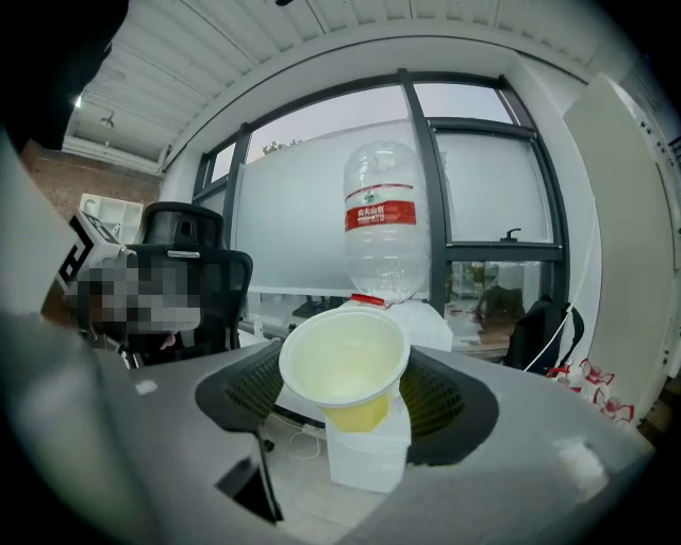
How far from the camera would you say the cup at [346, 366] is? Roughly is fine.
The cup at [346, 366] sits about 4 inches away.

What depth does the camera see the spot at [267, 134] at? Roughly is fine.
I'd say 48 inches.

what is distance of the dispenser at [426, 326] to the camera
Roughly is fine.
Roughly 12 inches.

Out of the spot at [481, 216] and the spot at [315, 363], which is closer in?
Should be the spot at [315, 363].

